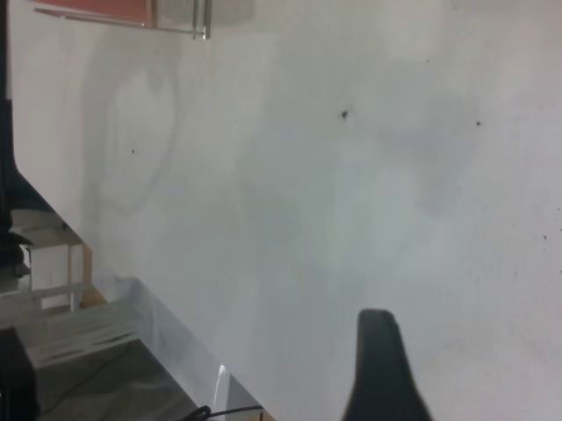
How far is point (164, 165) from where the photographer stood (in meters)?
0.492

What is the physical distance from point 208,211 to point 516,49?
0.273 metres

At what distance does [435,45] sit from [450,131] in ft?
0.142

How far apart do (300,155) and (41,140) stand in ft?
1.752

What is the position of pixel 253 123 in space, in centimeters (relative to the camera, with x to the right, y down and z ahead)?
(-1.6, -6.6, 38.3)

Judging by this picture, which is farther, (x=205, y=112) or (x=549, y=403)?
(x=205, y=112)

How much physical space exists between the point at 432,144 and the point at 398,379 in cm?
19.8

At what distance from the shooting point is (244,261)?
1.354 ft

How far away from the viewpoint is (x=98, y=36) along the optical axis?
565mm

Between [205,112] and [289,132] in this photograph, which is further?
[205,112]

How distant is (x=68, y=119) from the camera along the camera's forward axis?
66.4 centimetres

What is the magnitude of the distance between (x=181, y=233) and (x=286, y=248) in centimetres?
14.6

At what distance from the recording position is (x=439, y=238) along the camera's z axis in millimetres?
276

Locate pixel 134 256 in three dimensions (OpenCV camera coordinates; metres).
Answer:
(-0.149, 0.044, 0.564)

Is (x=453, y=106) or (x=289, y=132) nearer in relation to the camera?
(x=453, y=106)

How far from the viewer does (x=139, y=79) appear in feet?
1.665

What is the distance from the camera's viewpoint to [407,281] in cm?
29.5

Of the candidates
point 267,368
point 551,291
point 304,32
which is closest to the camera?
point 551,291

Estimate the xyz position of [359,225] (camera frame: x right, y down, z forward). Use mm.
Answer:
(50, 6, 317)

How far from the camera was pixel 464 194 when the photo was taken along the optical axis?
0.262 metres

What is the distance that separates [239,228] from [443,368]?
18.8 cm

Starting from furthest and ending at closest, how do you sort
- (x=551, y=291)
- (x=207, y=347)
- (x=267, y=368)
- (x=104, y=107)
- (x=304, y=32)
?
1. (x=104, y=107)
2. (x=207, y=347)
3. (x=267, y=368)
4. (x=304, y=32)
5. (x=551, y=291)

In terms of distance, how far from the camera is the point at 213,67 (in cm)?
41.2
